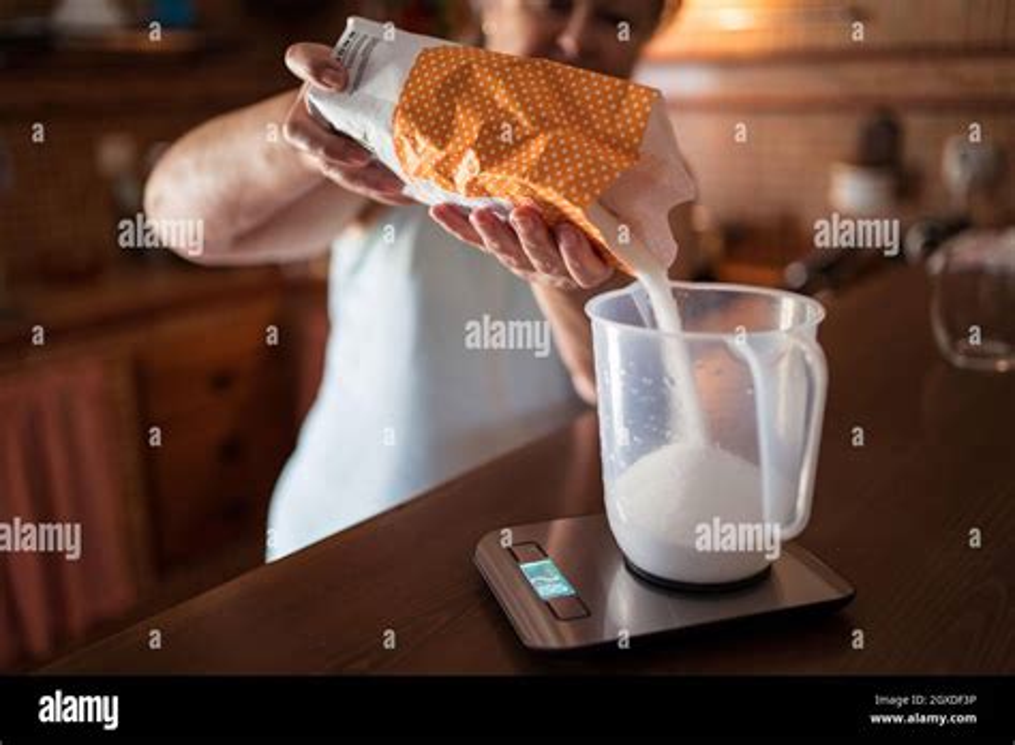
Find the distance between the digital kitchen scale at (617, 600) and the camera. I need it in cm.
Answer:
Around 83.5 centimetres.
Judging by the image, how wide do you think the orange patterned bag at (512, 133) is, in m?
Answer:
The orange patterned bag at (512, 133): about 0.091 metres.
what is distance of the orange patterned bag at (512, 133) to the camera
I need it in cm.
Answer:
Its depth is about 87.4 centimetres.
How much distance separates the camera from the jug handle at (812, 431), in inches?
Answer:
I'd say 31.8 inches.
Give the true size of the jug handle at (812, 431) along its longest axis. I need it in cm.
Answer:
I make the jug handle at (812, 431) about 10.3 centimetres.
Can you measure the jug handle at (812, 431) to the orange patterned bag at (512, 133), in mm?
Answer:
roughly 248 millimetres
